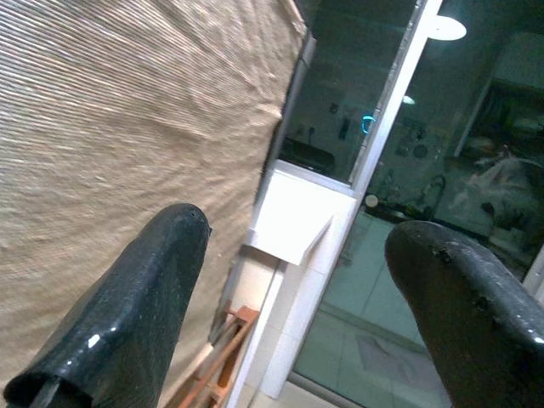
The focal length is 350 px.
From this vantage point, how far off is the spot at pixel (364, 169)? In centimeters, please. 99.0
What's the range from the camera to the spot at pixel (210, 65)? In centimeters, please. 23.7
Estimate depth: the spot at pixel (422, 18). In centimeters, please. 92.8
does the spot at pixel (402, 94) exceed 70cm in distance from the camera Yes.
